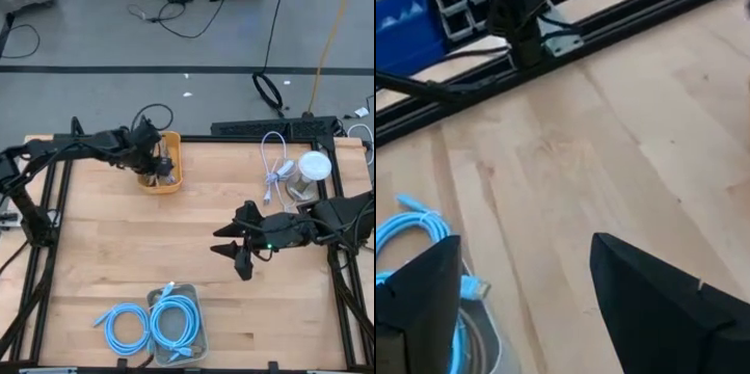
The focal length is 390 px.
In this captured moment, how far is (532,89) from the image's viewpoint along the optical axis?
612 mm

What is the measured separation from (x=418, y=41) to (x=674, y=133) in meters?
1.948

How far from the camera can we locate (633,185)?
0.463 metres

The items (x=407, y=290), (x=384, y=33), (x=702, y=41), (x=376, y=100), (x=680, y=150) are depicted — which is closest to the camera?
(x=407, y=290)

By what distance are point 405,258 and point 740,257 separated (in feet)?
1.192

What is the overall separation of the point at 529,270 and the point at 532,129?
0.716ft

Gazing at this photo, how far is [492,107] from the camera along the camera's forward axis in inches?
23.88

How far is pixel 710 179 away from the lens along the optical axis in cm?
45.0

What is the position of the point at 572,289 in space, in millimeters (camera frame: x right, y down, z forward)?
(8, 104, 400)

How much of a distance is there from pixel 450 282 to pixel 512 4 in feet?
1.680

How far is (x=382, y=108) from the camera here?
650 mm

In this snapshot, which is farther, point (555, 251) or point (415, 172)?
point (415, 172)

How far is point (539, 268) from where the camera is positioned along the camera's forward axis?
0.420 m

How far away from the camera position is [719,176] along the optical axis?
450mm

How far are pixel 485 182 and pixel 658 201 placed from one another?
0.710 ft

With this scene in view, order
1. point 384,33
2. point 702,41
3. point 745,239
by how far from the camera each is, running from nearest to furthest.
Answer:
point 745,239 < point 702,41 < point 384,33

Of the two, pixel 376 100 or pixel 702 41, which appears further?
pixel 376 100

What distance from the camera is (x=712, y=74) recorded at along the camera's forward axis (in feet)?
1.796

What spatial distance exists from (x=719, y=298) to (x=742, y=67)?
0.538 m

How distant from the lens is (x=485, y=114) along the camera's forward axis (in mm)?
598

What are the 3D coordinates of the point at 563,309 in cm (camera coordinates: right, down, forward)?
(-0.2, 12.1, 38.9)

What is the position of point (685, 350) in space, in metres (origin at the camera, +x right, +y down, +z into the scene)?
(0.020, 0.027, 0.069)

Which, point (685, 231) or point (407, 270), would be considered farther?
point (685, 231)
